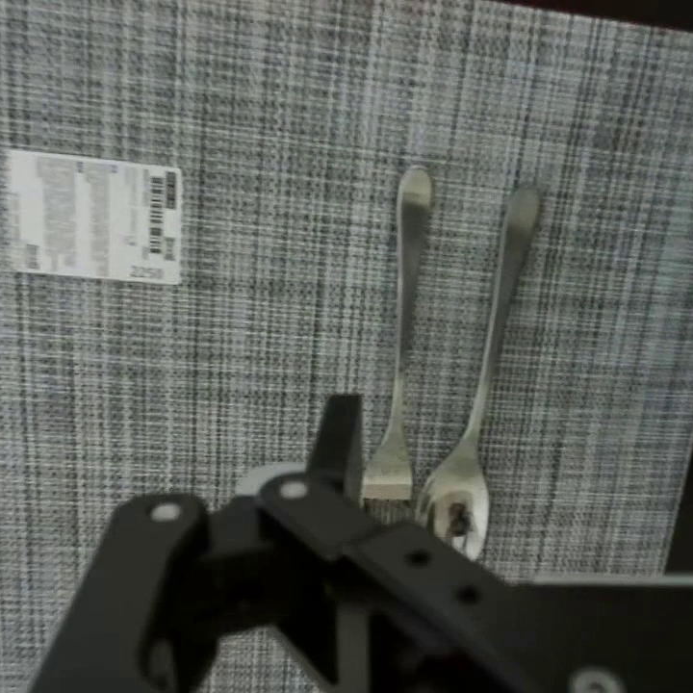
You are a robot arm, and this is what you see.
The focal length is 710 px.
- Sorting the image centre and the grey woven placemat at 115,391 by x descending, which comes first, the object or the centre?
a: the object
b: the centre
- b
- Which side edge of the frame is the grey woven placemat at 115,391 farthest from: left or right?
a: right
b: left
- a
